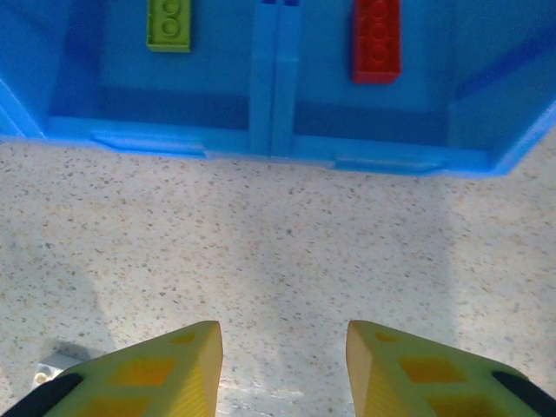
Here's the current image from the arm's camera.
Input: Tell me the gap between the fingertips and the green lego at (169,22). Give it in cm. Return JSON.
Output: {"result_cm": 25.4}
